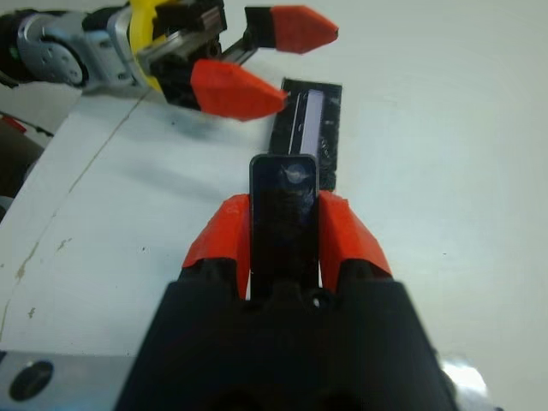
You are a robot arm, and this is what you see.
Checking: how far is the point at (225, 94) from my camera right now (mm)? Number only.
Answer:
146
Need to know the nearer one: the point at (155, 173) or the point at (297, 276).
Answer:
point at (297, 276)
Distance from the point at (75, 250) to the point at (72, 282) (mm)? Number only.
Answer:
24
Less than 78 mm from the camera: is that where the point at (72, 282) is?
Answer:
No
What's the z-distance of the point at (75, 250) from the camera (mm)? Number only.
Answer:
191
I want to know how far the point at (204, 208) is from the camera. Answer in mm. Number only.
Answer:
204
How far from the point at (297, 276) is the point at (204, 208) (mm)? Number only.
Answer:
121
